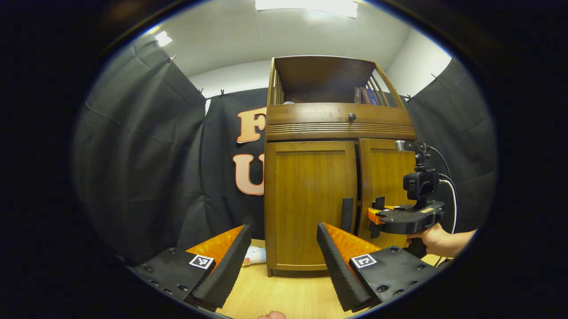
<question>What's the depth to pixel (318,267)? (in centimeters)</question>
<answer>37 centimeters</answer>
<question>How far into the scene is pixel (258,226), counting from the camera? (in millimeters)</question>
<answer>925 millimeters</answer>
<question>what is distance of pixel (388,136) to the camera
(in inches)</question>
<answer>15 inches</answer>
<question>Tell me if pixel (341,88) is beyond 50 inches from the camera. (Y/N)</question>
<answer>N</answer>
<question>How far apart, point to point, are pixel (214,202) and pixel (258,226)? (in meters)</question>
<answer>0.39 meters</answer>
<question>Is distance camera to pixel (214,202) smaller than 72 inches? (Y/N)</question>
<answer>Y</answer>
